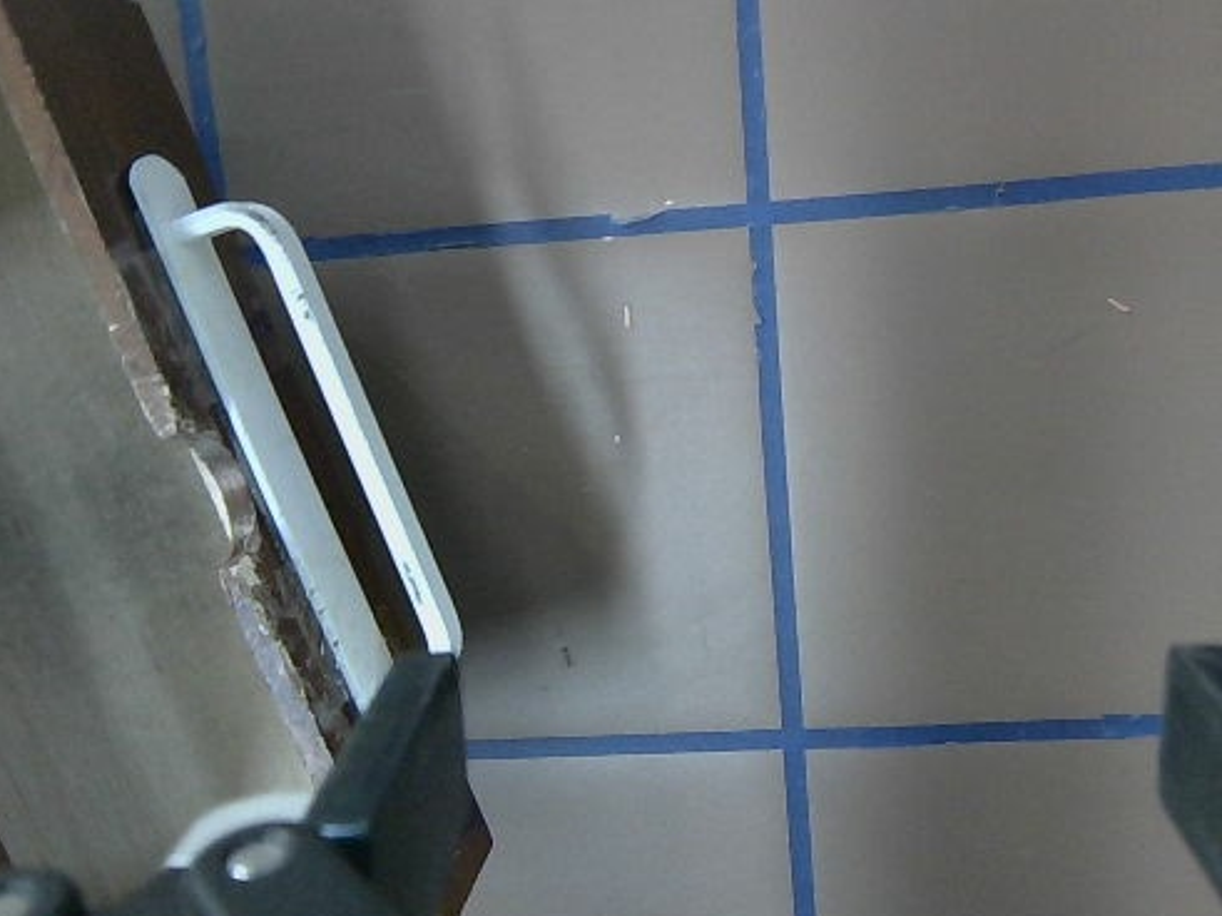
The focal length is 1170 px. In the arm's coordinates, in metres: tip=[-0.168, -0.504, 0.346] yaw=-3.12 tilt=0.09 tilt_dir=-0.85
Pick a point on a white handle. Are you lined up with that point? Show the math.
White handle: pixel (185, 227)
Going straight down, the gripper lands at: (817, 369)
Error right in the picture ≈ -0.187 m
Error up in the picture ≈ 0.063 m
Picture right, in the arm's axes = (cos(yaw), sin(yaw)) = (cos(-3.12), sin(-3.12)) = (-1.000, -0.022)
Picture up, in the arm's axes = (-sin(yaw), cos(yaw)) = (0.022, -1.000)
Move = error right × picture right + error up × picture up = -0.187 × (-1.000, -0.022) + 0.063 × (0.022, -1.000) = (0.188, -0.059) m
New position = tip + move = (-0.168, -0.504) + (0.188, -0.059) = (0.020, -0.563) m
Length of the move = √(0.188² + (-0.059)²) = 0.197 m
Lined up (within 0.02 m)? 0.197 ≥ 0.02, so no
